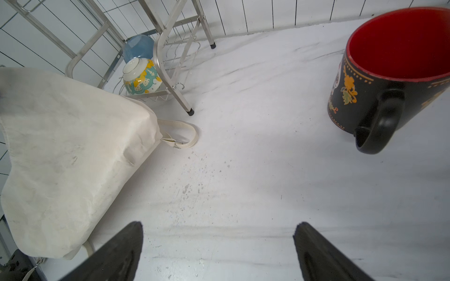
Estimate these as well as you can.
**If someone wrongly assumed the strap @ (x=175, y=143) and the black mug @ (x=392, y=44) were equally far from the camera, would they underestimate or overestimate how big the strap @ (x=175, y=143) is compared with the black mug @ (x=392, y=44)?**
underestimate

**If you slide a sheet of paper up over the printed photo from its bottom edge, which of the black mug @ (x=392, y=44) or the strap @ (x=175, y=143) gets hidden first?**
the strap

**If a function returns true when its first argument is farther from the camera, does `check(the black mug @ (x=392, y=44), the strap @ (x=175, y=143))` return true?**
no

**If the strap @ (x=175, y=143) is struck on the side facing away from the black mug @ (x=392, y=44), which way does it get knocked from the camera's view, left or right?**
right

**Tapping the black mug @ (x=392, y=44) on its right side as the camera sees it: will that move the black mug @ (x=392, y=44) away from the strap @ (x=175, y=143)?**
no

